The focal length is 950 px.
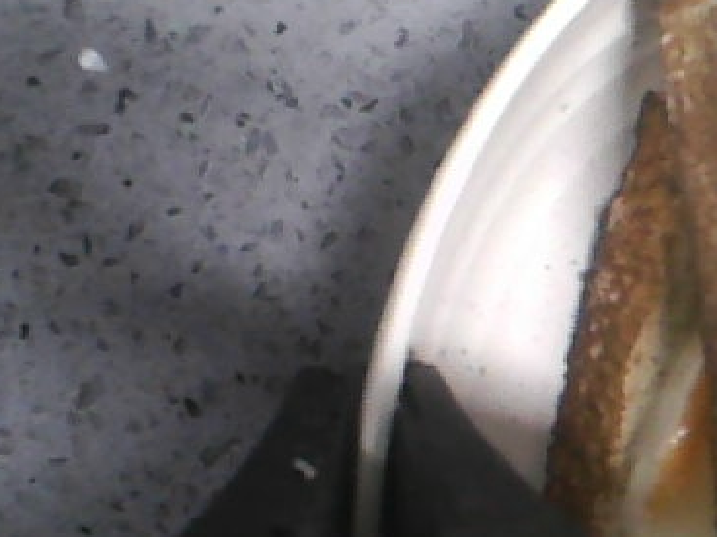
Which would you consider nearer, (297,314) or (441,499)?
(441,499)

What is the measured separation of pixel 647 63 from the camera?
145 mm

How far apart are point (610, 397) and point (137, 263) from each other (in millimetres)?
66

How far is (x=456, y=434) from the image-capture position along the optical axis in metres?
0.101

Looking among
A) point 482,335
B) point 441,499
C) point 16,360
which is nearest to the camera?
point 441,499

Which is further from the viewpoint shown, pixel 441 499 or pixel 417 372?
pixel 417 372

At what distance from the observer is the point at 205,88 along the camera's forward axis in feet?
0.410

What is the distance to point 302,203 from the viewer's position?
130mm

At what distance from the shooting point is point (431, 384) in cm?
11.3

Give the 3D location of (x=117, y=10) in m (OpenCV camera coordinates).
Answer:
(-0.031, -0.033, 0.121)

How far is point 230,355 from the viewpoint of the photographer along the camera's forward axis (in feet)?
0.415

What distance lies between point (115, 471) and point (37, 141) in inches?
1.66

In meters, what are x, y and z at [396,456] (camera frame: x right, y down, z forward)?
(0.004, 0.020, 0.104)

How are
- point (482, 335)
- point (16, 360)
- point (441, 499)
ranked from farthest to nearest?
point (482, 335) > point (16, 360) > point (441, 499)

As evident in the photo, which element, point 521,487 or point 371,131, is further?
point 371,131

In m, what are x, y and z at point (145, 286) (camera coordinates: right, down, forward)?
(-0.027, 0.002, 0.122)

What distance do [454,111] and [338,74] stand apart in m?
0.019

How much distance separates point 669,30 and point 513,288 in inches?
1.67

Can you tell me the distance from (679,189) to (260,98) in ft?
0.189

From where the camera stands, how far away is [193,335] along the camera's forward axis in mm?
125

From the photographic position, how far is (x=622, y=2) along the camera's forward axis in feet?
0.445

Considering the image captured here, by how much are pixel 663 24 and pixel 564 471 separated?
65 millimetres

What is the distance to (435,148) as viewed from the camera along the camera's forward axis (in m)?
0.138
